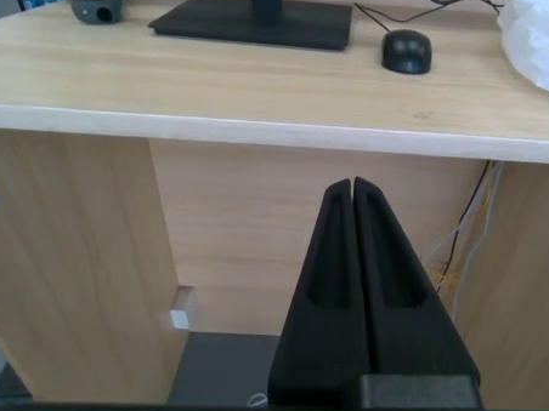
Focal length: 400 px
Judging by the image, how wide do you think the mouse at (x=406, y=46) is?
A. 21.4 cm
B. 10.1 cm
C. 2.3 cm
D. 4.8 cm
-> D
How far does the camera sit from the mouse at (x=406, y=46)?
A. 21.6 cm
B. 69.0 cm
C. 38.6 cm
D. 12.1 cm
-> C
